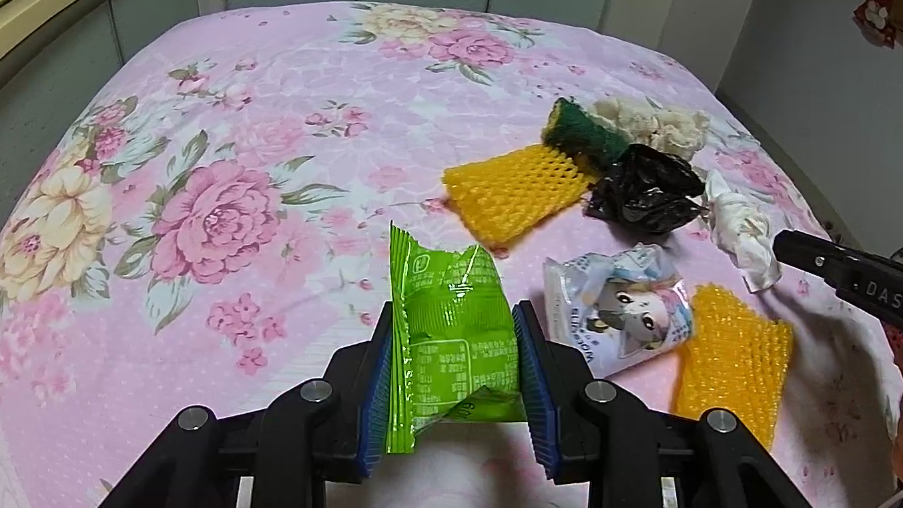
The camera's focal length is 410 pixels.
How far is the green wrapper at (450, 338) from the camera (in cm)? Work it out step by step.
Real size ~ 3.0 cm
Edges: (392, 338), (515, 340)
Size in pixels = sqrt((515 - 392)**2 + (340 - 338)**2) = 123 px
Distance = focal length * real size / size in pixels = 410 * 3.0 / 123 = 10.0 cm
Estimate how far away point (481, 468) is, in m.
0.127
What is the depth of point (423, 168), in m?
0.235
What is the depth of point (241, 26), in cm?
33.6
